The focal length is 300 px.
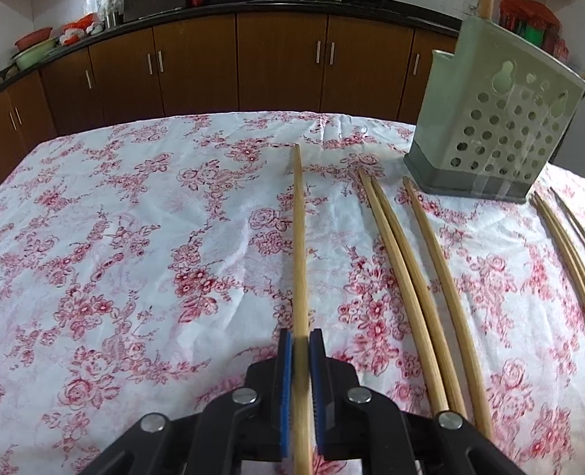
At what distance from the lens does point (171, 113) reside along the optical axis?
4.139 feet

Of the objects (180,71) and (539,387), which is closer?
(539,387)

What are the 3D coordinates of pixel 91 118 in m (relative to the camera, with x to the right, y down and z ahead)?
(-1.071, -0.667, 1.220)

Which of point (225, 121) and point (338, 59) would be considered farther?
point (338, 59)

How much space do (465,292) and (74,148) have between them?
15.74 inches

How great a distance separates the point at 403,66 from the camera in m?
1.085

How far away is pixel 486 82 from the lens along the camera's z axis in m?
0.140

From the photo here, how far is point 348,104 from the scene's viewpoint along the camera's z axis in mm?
1245

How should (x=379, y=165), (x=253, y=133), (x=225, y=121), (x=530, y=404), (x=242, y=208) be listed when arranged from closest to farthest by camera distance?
(x=530, y=404)
(x=242, y=208)
(x=379, y=165)
(x=253, y=133)
(x=225, y=121)

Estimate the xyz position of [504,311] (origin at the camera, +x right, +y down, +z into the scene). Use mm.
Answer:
(124, 40, 136)

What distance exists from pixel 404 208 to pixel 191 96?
1.312m

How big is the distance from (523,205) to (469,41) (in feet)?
0.557

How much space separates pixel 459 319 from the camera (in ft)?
0.426

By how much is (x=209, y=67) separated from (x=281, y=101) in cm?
36.5

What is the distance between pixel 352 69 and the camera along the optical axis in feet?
3.682

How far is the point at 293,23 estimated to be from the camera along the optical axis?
981 millimetres

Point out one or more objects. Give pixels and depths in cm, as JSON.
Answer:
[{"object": "pale green perforated utensil holder", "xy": [493, 142], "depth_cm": 17.6}, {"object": "long bamboo chopstick", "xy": [299, 252], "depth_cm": 15.8}, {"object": "flowered tablecloth", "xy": [109, 267], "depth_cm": 15.0}]

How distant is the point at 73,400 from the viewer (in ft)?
0.307
